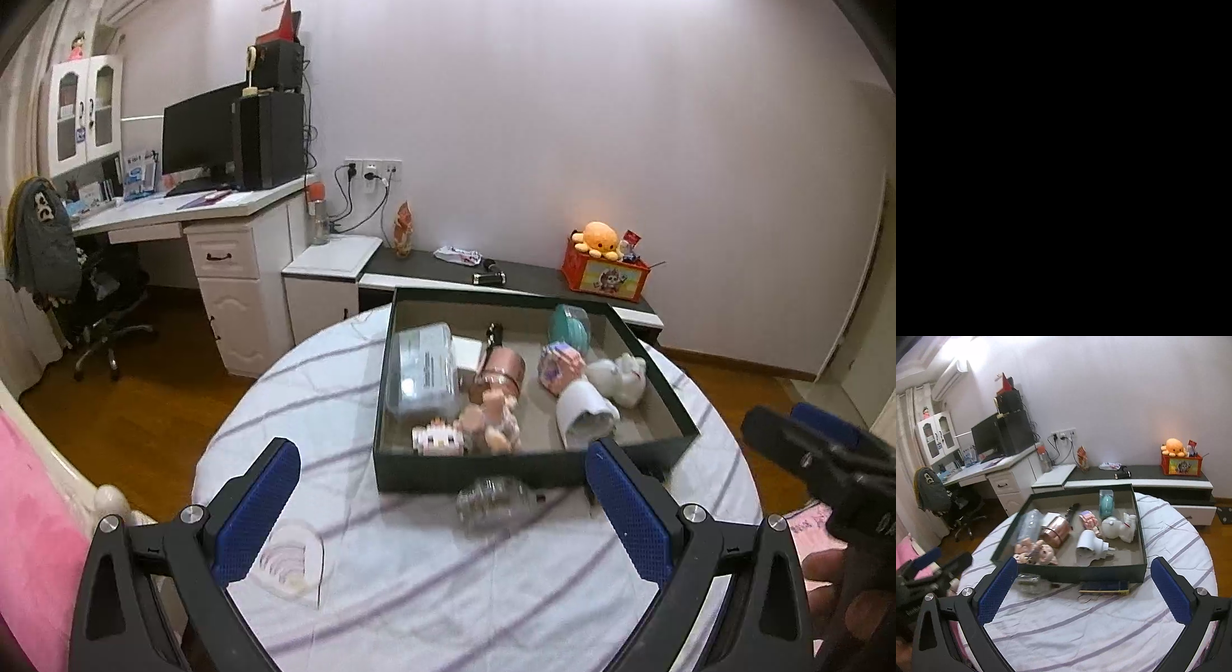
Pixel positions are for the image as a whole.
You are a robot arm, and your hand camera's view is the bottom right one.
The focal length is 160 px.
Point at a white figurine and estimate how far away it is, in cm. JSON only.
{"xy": [1127, 532], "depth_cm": 28.3}
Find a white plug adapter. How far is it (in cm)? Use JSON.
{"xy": [1092, 546], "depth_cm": 25.9}
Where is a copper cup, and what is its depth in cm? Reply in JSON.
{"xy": [1058, 532], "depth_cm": 31.6}
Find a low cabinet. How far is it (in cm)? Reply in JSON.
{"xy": [1163, 483], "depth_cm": 101.0}
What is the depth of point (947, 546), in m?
1.56
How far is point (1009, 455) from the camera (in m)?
1.21
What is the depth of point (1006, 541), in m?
0.32
